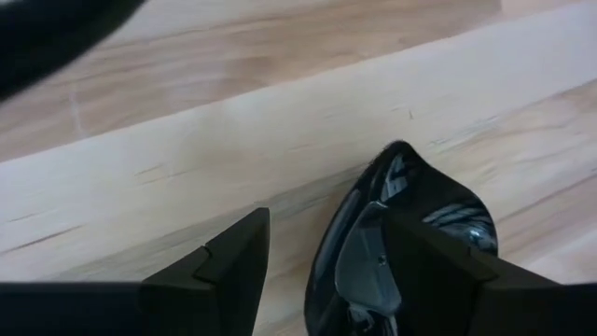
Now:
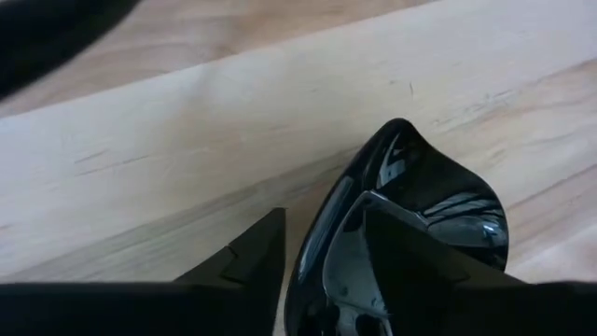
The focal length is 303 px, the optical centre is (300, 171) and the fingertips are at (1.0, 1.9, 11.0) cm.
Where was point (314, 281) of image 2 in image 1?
[328, 284]
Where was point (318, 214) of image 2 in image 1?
[331, 222]
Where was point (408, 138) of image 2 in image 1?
[407, 157]
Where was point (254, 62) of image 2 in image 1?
[278, 93]
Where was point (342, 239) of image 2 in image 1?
[350, 244]
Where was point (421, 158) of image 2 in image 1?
[419, 174]
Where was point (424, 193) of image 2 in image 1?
[423, 204]
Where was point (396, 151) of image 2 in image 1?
[398, 168]
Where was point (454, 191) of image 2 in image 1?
[447, 202]
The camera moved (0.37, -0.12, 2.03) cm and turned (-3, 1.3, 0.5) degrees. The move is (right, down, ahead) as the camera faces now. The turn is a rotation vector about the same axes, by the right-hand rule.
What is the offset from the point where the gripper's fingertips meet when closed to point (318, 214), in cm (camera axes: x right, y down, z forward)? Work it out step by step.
In image 1: (331, 222)
Lens distortion: small, but there's too little parallax to triangulate reliably
Estimated depth ≈ 9.4 cm
Right of the camera = (x - centre x) × depth / focal length = (318 - 300) × 9.4 / 303 = 0.6 cm
Down from the camera = (y - centre y) × depth / focal length = (214 - 171) × 9.4 / 303 = 1.3 cm
Offset = (right, down, depth) - fingertips = (0.6, 1.3, 9.4) - (1.0, 1.9, 11.0) = (-0.4, -0.6, -1.6) cm
Is that point where the fingertips would close? maybe
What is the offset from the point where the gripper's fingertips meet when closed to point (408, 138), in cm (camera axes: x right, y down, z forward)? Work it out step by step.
In image 1: (407, 157)
Lens distortion: small
Corrected for the turn = (407, 157) rotated by (3, -1.3, -0.5) degrees = (400, 140)
Shift in x = 400 - 408 = -8 px, too small to triangulate
Estimated depth ≈ 9.7 cm
Right of the camera = (x - centre x) × depth / focal length = (408 - 300) × 9.7 / 303 = 3.5 cm
Down from the camera = (y - centre y) × depth / focal length = (138 - 171) × 9.7 / 303 = -1.1 cm
Offset = (right, down, depth) - fingertips = (3.5, -1.1, 9.7) - (1.0, 1.9, 11.0) = (2.5, -3.0, -1.3) cm
Is that point where the fingertips would close? no
